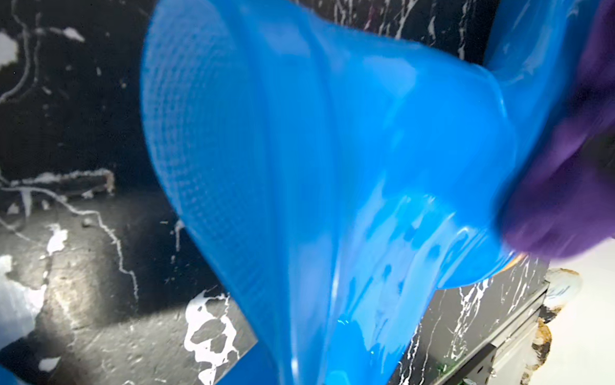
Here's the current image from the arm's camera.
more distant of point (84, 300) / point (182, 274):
point (182, 274)
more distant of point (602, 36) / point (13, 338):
point (602, 36)
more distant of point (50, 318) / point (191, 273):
point (191, 273)
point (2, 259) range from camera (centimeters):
10.6
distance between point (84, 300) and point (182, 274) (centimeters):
3.6
